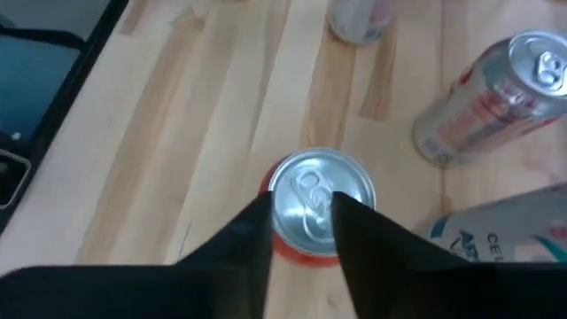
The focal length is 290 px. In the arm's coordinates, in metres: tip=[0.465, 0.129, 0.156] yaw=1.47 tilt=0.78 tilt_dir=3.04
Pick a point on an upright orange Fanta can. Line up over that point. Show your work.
Upright orange Fanta can: at (316, 213)
Spot straight below the gripper: (303, 223)
Error right in the image ≈ 0.007 m
Error up in the image ≈ 0.005 m
Image right, in the arm's axes = (cos(yaw), sin(yaw)) = (cos(1.47), sin(1.47)) = (0.101, 0.995)
Image up, in the arm's axes = (-sin(yaw), cos(yaw)) = (-0.995, 0.101)
Move = error right * image right + error up * image up = 0.007 * (0.101, 0.995) + 0.005 * (-0.995, 0.101) = (-0.004, 0.007) m
New position = tip + move = (0.465, 0.129) + (-0.004, 0.007) = (0.461, 0.136) m
Length of the move = sqrt((-0.004)^2 + 0.007^2) = 0.008 m
Already lined up (within 0.02 m)? 0.008 < 0.02, so yes
